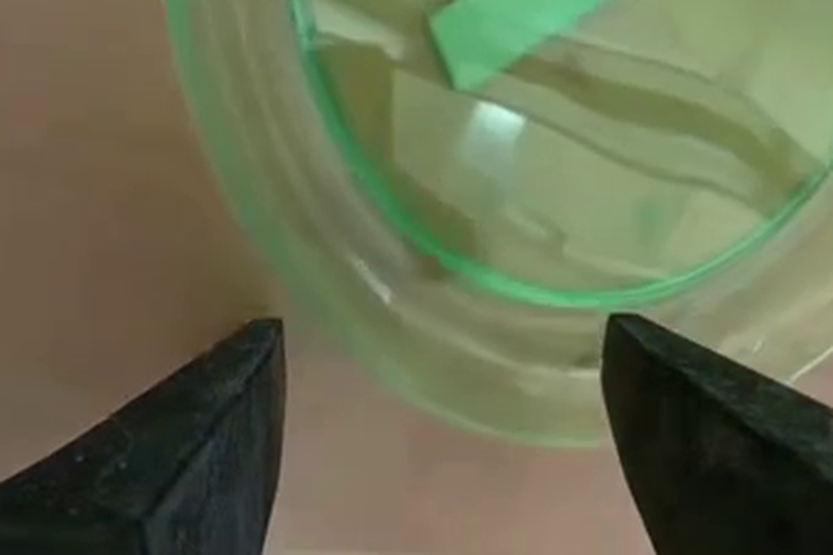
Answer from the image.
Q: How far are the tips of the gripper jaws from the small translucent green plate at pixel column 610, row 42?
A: About 0.052 m straight-line.
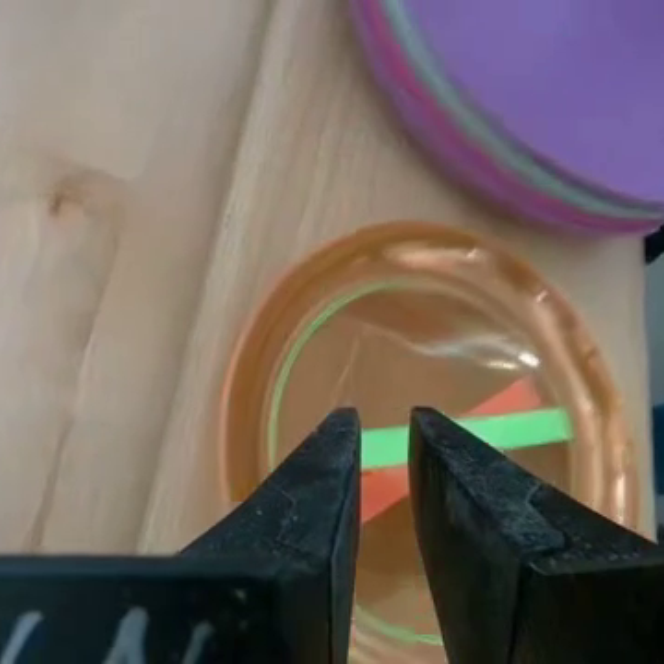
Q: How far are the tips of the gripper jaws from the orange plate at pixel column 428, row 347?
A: About 0.111 m straight-line.
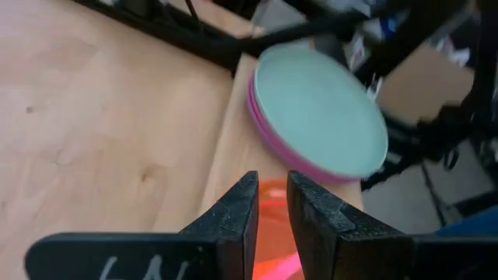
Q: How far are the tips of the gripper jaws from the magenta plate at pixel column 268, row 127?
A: About 0.164 m straight-line.
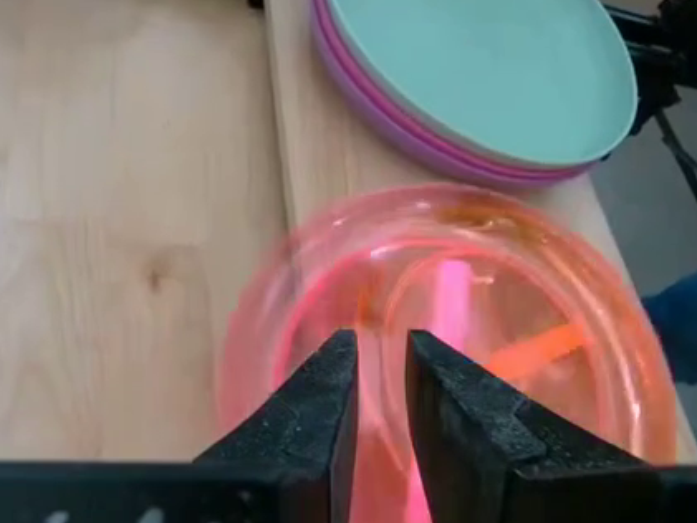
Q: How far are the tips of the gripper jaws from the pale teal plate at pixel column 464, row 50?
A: About 0.244 m straight-line.
